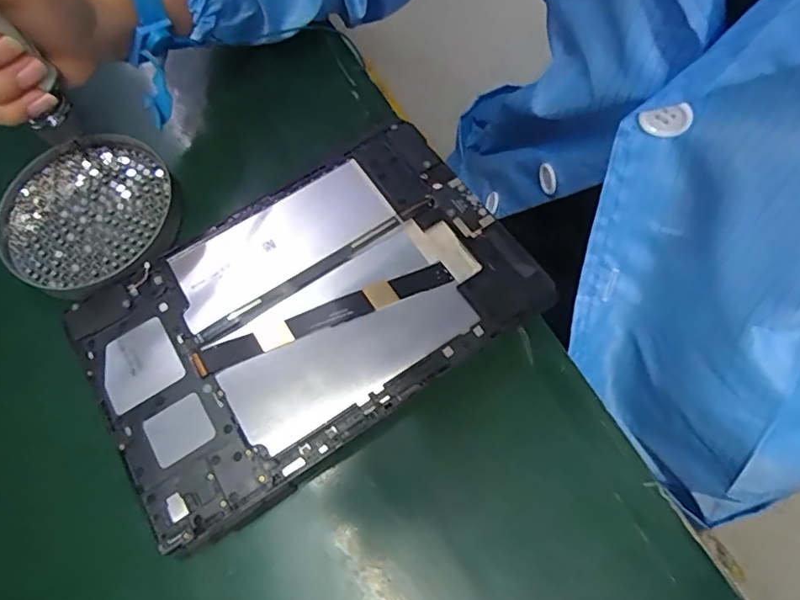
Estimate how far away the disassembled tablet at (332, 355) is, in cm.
30.6
